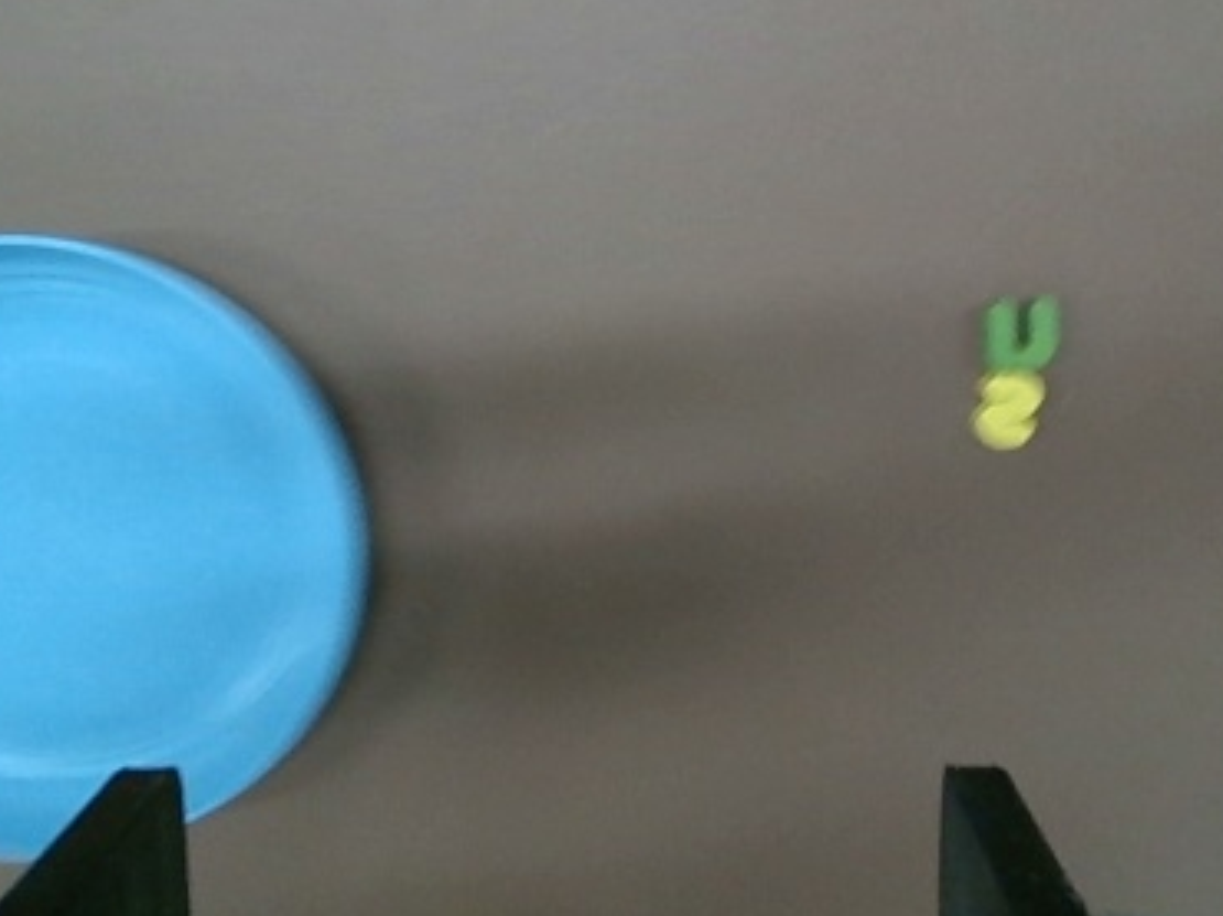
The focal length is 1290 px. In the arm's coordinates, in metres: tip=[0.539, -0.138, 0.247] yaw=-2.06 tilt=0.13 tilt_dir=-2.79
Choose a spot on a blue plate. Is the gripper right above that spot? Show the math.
Blue plate: at (18, 510)
Going straight down, the gripper lands at: (539, 362)
Error right in the image ≈ -0.167 m
Error up in the image ≈ -0.039 m
Image right, in the arm's axes = (cos(yaw), sin(yaw)) = (cos(-2.06), sin(-2.06)) = (-0.470, -0.883)
Image up, in the arm's axes = (-sin(yaw), cos(yaw)) = (0.883, -0.470)
Move = error right × image right + error up × image up = -0.167 × (-0.470, -0.883) + (-0.039) × (0.883, -0.470) = (0.044, 0.166) m
Goal = tip + move = (0.539, -0.138) + (0.044, 0.166) = (0.583, 0.028) m
Distance to move = √(0.044² + 0.166²) = 0.172 m
Lined up (within 0.02 m)? 0.172 ≥ 0.02, so no
